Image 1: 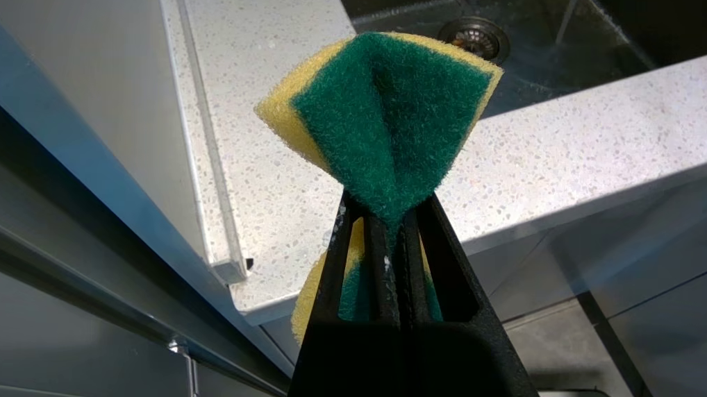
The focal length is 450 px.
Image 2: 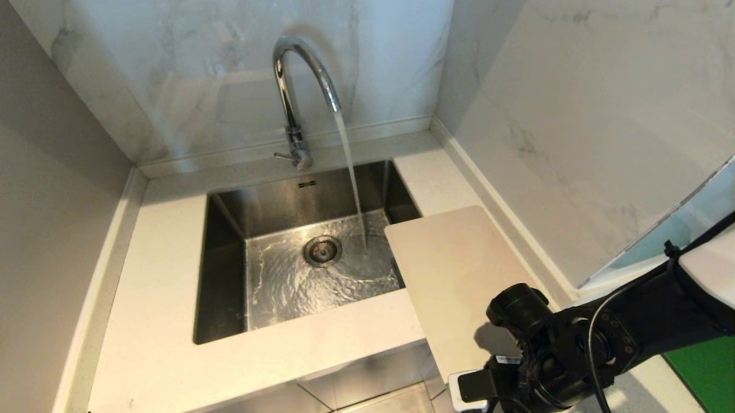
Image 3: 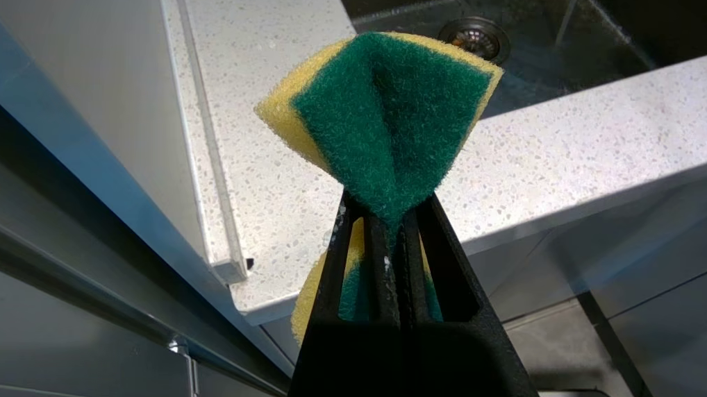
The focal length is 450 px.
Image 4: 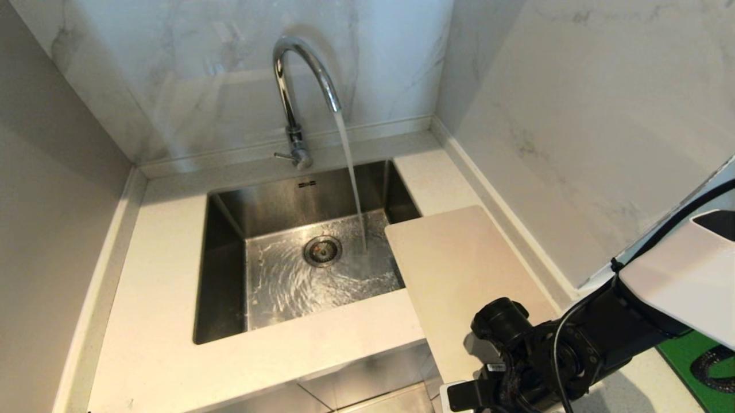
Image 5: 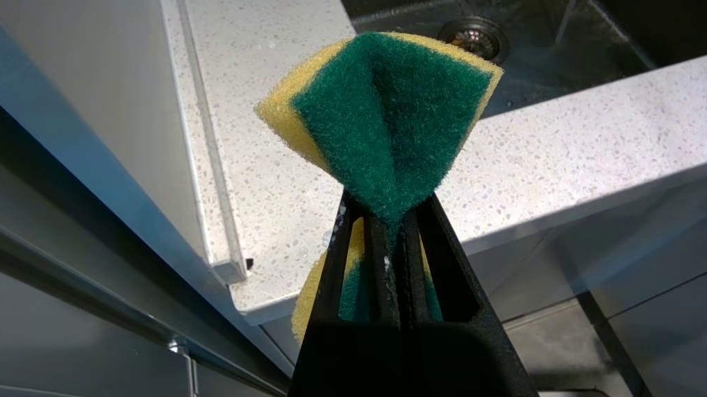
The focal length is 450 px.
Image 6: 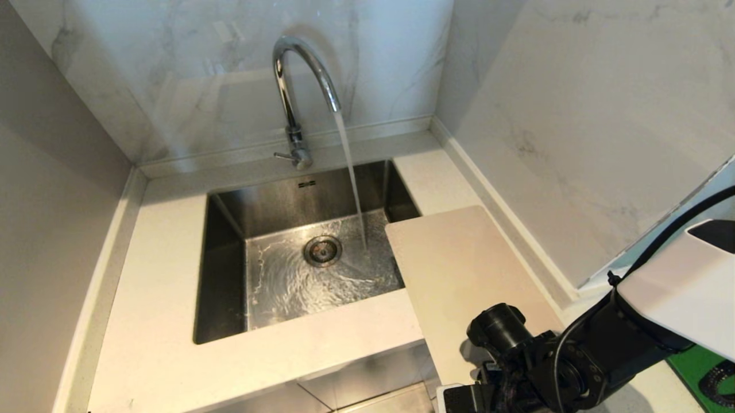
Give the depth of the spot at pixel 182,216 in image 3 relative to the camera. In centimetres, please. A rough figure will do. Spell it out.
Twenty-five centimetres.
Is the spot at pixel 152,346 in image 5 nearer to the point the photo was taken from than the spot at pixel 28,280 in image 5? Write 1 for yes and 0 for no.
0
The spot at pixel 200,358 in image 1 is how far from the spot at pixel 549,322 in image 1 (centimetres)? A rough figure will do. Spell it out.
One hundred two centimetres.
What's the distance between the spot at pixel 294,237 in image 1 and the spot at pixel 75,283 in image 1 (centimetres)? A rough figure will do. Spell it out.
Sixteen centimetres.
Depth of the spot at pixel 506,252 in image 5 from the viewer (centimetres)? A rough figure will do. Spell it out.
Forty-two centimetres.
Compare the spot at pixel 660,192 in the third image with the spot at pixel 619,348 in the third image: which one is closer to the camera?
The spot at pixel 660,192 in the third image.
